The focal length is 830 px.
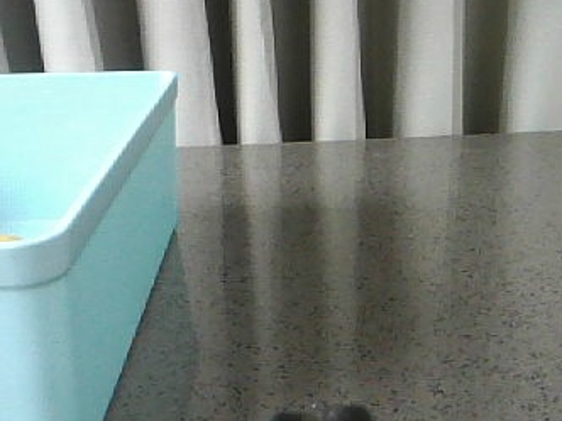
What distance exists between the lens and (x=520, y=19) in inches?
29.35

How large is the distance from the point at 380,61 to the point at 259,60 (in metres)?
0.112

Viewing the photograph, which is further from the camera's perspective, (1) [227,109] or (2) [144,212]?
(1) [227,109]

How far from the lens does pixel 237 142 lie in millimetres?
802

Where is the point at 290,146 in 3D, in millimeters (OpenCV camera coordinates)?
(9, -60, 776)

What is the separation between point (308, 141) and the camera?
0.811 meters

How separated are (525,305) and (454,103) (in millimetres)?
366

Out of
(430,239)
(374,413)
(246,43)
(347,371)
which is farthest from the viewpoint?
(246,43)

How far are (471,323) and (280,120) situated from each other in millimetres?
403

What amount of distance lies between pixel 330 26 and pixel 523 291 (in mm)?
368

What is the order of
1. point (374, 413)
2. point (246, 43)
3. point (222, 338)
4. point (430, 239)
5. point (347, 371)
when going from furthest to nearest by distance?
point (246, 43) → point (430, 239) → point (222, 338) → point (347, 371) → point (374, 413)

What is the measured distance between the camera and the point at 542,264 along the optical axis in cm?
49.2

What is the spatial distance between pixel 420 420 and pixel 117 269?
0.495 feet

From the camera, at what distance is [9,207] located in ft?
1.903

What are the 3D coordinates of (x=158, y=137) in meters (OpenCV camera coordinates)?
(-0.071, -0.042, 0.493)

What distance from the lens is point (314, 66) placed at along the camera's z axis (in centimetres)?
77.0

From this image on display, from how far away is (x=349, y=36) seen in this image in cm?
75.1

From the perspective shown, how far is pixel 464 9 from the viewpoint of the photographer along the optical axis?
0.750m

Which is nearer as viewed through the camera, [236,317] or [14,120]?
[236,317]

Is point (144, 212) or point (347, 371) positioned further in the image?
point (144, 212)

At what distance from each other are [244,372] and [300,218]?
8.53 inches

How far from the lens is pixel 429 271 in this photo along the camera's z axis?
494 mm

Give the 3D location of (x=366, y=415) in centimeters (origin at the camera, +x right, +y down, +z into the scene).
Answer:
(1.1, 2.7, 10.6)
